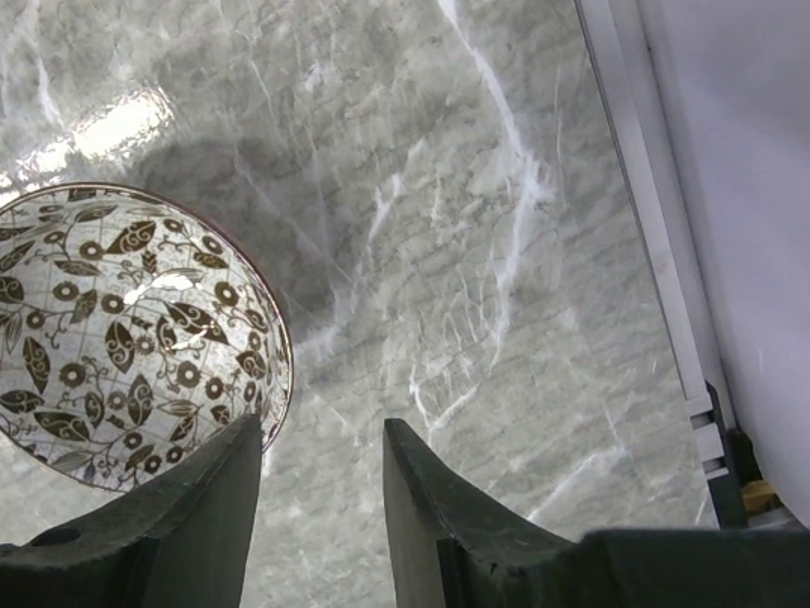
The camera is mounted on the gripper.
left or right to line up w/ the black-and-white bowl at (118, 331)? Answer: From what I can see, left.
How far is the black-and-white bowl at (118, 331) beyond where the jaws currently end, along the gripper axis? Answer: The black-and-white bowl at (118, 331) is 8.3 centimeters ahead.
